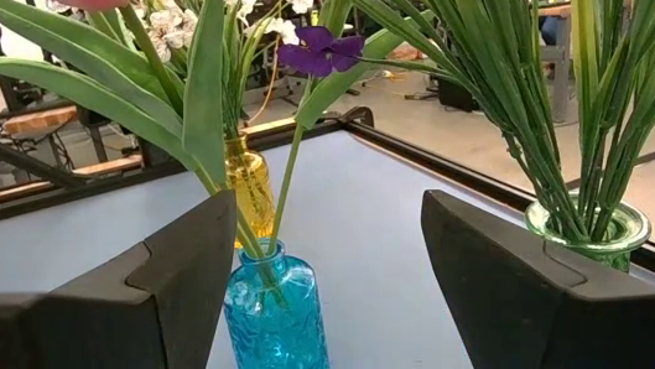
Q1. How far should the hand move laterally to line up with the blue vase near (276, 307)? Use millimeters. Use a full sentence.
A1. The side-to-side move that centers the gripper on the blue vase near (276, 307) is 27 millimeters left.

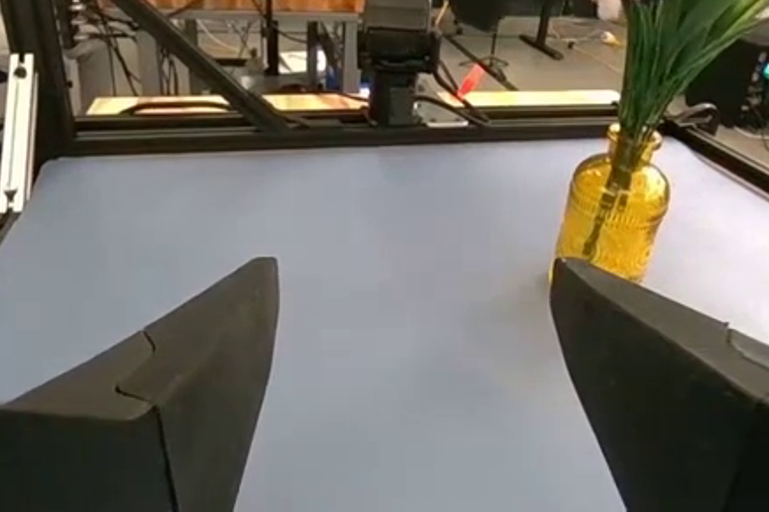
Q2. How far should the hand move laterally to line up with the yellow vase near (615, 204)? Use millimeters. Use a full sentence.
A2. The side-to-side move that centers the gripper on the yellow vase near (615, 204) is 149 millimeters right.

